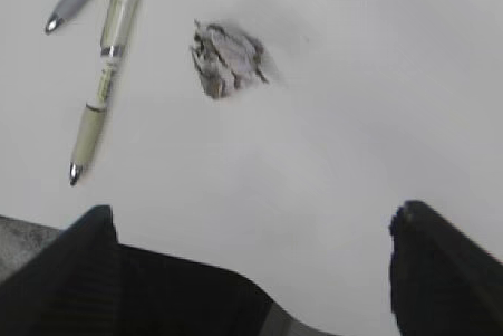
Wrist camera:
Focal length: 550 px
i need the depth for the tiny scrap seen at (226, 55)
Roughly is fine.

29 cm

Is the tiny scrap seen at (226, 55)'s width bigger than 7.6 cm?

no

